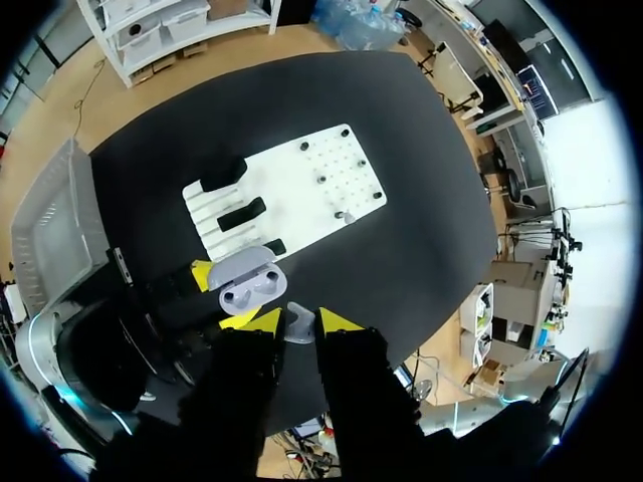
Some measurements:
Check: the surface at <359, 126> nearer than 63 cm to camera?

Yes

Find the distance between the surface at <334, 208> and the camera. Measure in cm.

32.4 cm

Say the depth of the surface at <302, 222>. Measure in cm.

31.2 cm

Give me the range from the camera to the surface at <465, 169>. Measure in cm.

42.7 cm

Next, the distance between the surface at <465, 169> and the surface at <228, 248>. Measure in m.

0.575 m

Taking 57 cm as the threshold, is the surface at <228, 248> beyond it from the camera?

No

